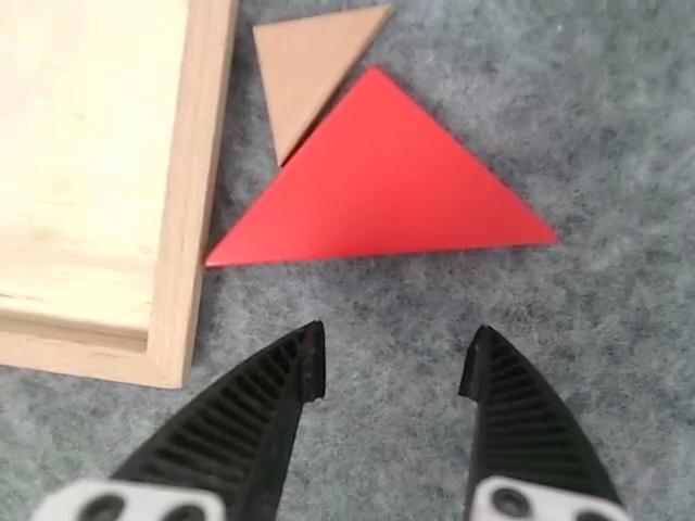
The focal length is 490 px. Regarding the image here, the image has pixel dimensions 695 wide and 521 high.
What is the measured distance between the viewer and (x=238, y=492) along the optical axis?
0.251 feet

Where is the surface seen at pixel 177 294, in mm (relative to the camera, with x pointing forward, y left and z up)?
(132, 49, -9)

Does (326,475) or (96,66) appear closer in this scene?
(96,66)

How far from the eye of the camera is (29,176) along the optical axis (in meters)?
0.130

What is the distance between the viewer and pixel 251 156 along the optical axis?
5.34 inches

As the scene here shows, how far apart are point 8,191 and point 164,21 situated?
0.061m

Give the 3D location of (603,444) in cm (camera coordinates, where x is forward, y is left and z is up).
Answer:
(15.7, -7.8, -5.9)

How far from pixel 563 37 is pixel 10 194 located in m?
0.155

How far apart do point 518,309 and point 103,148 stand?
0.410 ft

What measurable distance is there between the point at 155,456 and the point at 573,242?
12.1cm

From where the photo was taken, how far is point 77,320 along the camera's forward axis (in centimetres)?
13.6

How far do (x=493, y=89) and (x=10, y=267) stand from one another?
0.139 metres

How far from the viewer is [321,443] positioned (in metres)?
0.152

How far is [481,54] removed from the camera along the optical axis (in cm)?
13.3

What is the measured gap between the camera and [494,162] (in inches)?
5.47

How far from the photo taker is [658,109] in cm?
13.8

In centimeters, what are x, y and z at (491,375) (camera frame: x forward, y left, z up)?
(10.9, -2.9, -2.5)

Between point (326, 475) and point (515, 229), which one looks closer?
point (515, 229)

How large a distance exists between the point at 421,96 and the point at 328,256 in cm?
5.1

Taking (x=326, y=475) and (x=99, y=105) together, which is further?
(x=326, y=475)

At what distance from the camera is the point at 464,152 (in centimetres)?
13.0
